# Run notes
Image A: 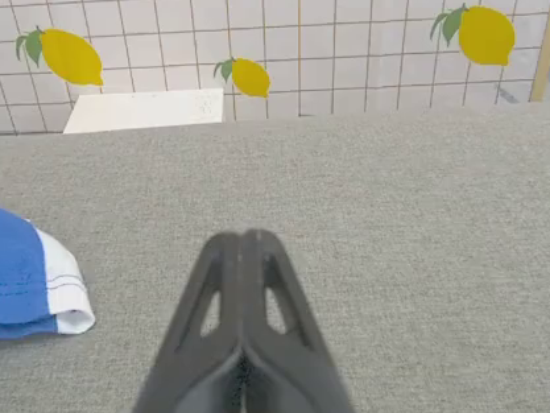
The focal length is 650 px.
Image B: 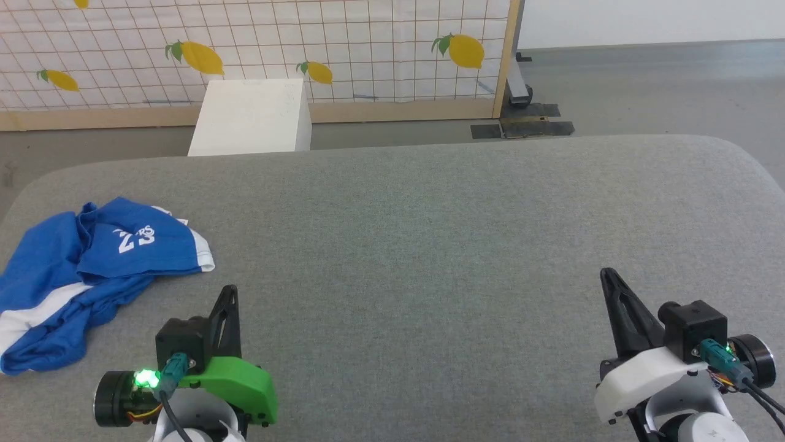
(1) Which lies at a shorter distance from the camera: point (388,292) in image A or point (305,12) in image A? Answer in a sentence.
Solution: Between point (305,12) in image A and point (388,292) in image A, the nearer to the camera turns out to be point (388,292) in image A.
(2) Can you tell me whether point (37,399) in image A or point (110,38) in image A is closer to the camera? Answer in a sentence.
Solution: Between point (37,399) in image A and point (110,38) in image A, the one that comes first in depth is point (37,399) in image A.
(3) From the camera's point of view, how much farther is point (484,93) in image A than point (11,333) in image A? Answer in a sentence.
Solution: The front-to-back separation from point (11,333) in image A back to point (484,93) in image A is 71.1 centimetres.
